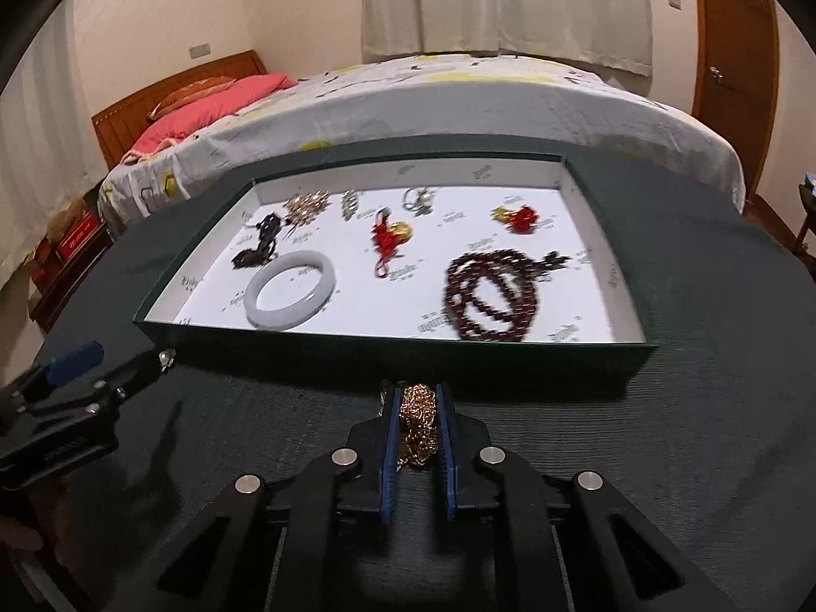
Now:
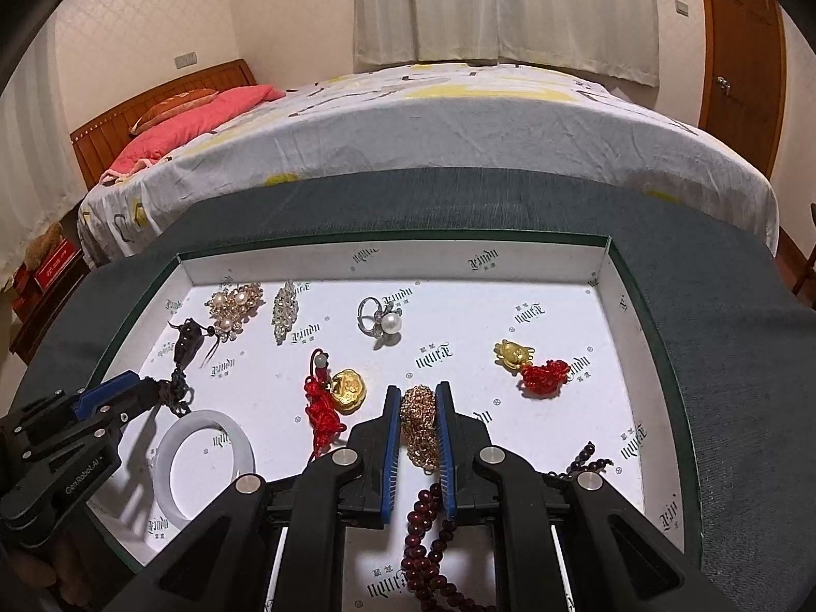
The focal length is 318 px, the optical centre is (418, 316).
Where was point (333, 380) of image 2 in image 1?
[391, 227]
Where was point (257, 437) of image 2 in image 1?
[336, 263]
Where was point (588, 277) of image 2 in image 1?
[553, 184]
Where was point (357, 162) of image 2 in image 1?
[382, 131]
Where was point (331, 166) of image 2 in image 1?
[360, 135]
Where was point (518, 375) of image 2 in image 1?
[507, 224]
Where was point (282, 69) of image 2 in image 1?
[293, 60]
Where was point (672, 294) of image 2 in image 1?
[620, 201]
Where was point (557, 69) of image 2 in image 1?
[554, 59]
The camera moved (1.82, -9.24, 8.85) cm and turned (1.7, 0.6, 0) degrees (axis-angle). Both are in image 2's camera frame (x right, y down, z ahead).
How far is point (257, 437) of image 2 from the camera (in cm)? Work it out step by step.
Same point in image 1: (336, 263)
Lens distortion: too large to triangulate
Depth ≈ 13.6 cm
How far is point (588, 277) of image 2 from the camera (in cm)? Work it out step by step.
Same point in image 1: (553, 184)
Lens distortion: too large to triangulate
Depth ≈ 17.4 cm
